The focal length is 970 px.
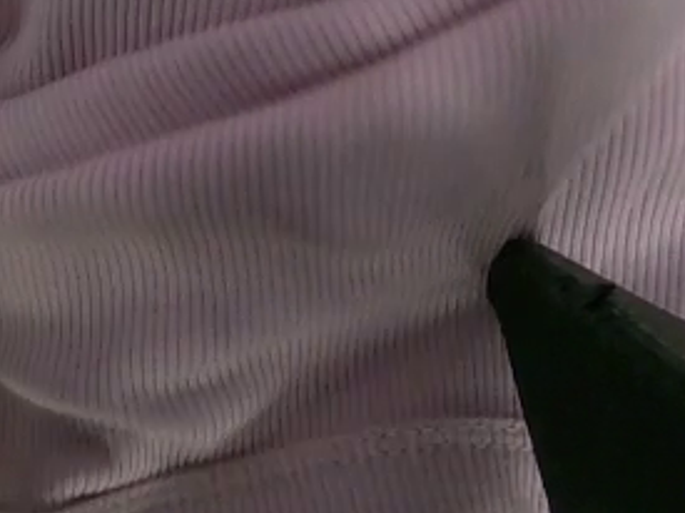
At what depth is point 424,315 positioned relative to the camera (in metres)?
0.139

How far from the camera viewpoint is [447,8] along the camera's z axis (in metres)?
0.122

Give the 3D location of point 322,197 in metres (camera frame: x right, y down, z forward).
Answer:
(-0.003, -0.007, 0.122)

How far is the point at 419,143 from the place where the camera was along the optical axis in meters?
0.122

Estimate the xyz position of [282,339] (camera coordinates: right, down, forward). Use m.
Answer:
(-0.008, 0.011, 0.133)

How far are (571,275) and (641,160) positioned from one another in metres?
0.018

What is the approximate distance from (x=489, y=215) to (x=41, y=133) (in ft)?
0.198

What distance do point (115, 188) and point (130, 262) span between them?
11 mm

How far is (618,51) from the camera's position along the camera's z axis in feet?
0.410

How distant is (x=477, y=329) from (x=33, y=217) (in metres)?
0.064

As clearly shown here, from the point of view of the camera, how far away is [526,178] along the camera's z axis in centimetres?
13.1

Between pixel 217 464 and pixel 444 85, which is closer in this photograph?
pixel 444 85

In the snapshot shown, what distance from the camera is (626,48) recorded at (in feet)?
0.410

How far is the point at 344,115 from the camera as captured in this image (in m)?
0.119

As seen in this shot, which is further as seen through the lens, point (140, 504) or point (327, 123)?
point (140, 504)

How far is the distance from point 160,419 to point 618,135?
73 millimetres

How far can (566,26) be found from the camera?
4.82 inches

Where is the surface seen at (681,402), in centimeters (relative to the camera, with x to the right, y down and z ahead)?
(3.3, 1.4, 10.1)

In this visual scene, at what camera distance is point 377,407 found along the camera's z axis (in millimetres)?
145

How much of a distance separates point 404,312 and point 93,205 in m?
0.046
